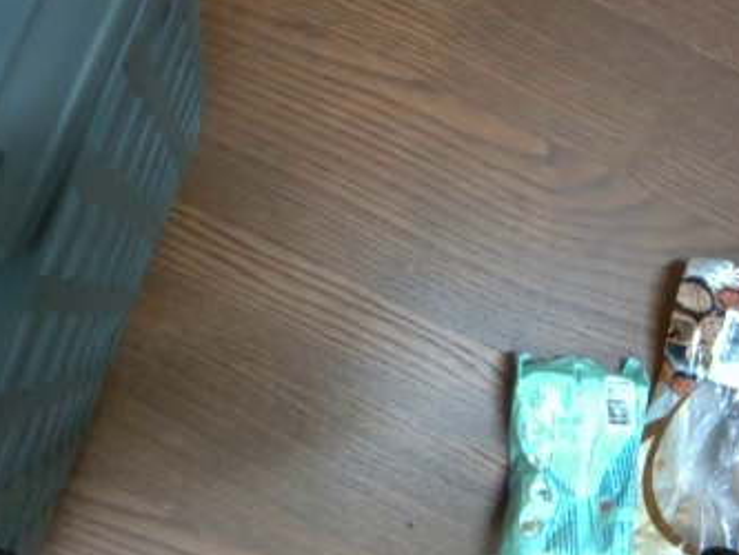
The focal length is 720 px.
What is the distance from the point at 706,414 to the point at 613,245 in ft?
0.349

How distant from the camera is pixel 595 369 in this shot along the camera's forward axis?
0.400m

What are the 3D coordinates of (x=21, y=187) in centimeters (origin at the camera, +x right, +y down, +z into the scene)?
(-7.8, -2.0, 15.9)

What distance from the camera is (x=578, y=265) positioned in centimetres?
42.1

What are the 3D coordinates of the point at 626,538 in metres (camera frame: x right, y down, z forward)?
(0.137, 0.139, 0.380)

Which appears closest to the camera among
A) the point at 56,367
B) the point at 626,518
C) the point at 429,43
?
the point at 56,367

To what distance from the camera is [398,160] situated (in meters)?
0.417

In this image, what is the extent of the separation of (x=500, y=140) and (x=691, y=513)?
233 millimetres

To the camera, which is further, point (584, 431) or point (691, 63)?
point (691, 63)

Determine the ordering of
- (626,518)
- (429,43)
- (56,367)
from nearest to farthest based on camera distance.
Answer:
1. (56,367)
2. (626,518)
3. (429,43)

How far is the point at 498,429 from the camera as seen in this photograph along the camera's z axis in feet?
1.343

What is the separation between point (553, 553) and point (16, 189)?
321 millimetres

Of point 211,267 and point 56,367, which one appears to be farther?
point 211,267

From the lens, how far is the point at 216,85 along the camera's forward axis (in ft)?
1.354

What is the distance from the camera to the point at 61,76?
161 millimetres

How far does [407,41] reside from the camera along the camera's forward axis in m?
0.424

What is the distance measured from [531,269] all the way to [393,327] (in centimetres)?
8.6

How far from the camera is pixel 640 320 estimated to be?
42.1 cm

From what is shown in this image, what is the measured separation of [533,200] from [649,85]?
0.097 meters

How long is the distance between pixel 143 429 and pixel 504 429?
20.4cm

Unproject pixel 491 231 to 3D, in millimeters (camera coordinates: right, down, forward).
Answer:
(69, -26, 418)

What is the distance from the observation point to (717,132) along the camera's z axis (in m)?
0.433
